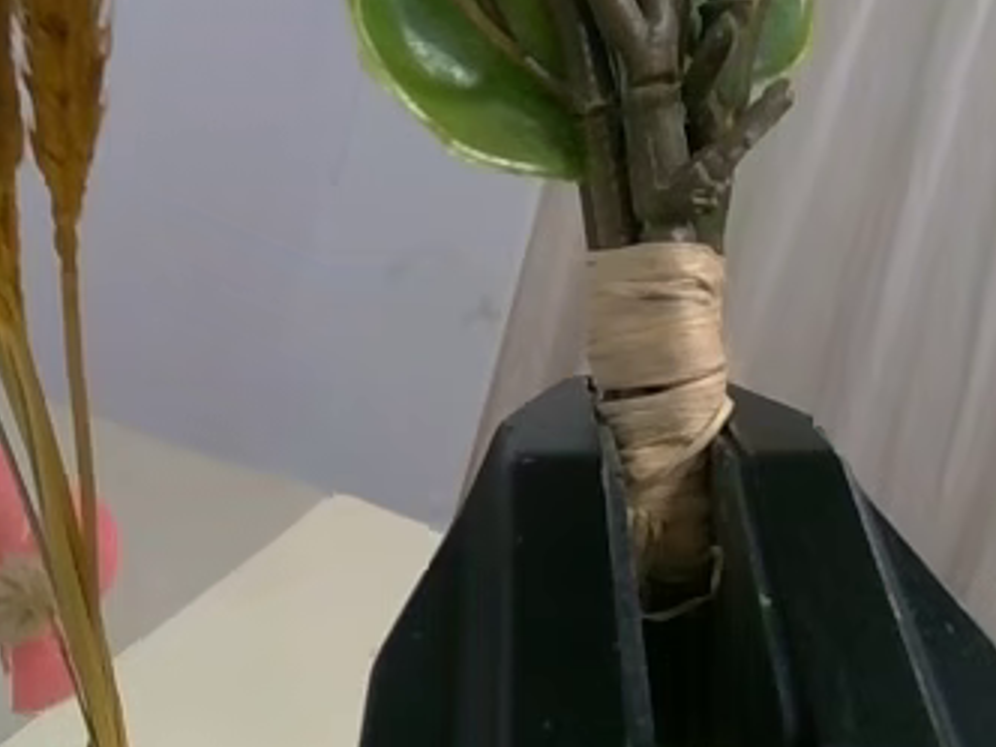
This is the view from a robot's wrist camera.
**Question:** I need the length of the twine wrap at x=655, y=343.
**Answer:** 1.0 in.

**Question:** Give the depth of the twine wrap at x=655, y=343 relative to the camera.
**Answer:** 3.5 in.

